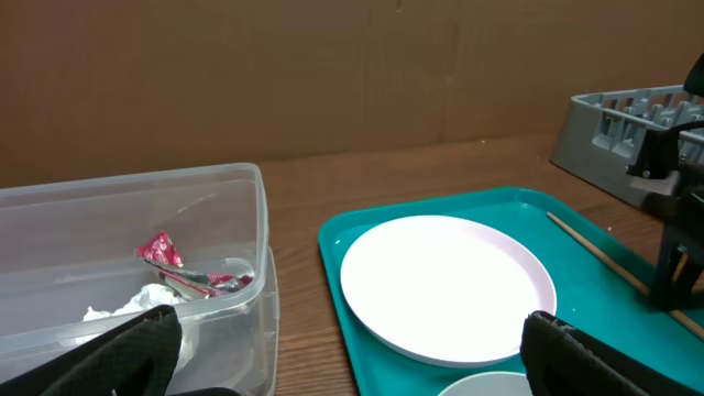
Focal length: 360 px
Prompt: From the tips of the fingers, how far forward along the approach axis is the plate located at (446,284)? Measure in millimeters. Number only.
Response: 197

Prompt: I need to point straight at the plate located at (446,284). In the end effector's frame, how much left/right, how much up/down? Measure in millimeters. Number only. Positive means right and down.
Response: (+88, +148)

